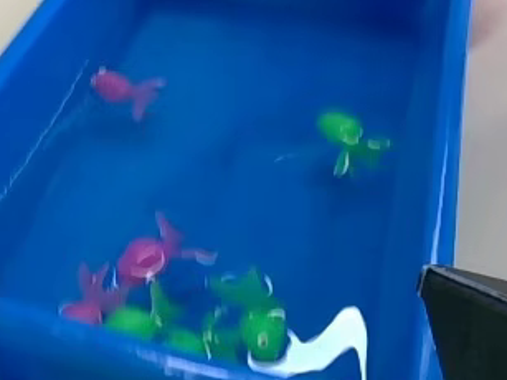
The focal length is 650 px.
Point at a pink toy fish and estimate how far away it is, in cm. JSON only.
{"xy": [113, 86], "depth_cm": 33.8}
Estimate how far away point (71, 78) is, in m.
0.322
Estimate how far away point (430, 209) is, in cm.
23.0
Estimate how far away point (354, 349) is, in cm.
25.2
